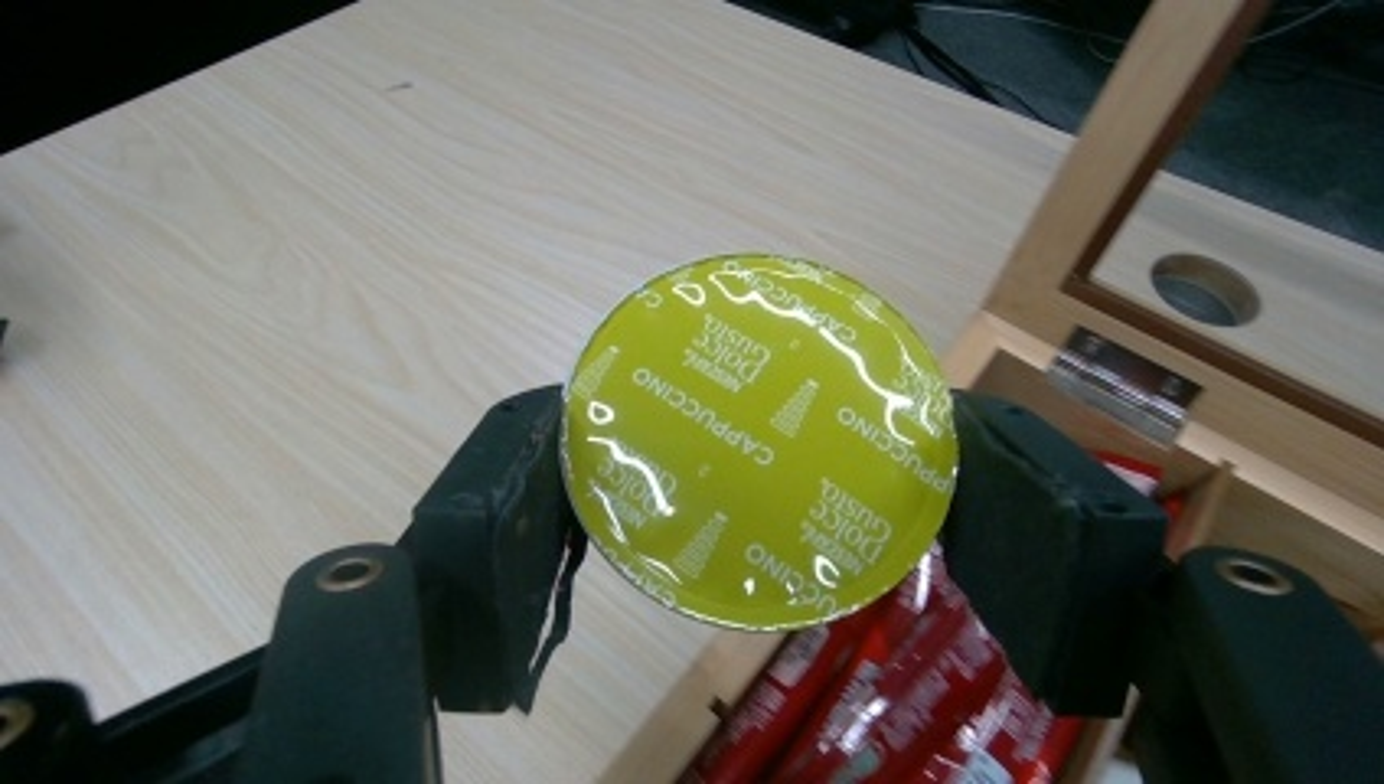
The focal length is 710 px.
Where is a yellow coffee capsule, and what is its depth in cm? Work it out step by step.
Location: (762, 436)
Edges: (758, 256), (758, 628)
Span in pixels = 628 − 256 = 372 px
Actual span ≈ 4.8 cm
Distance = focal length × actual span ÷ span in pixels = 710 × 4.8 ÷ 372 = 9.2 cm
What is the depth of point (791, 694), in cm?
15.9
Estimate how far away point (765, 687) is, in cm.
16.2
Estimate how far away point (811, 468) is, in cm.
8.8
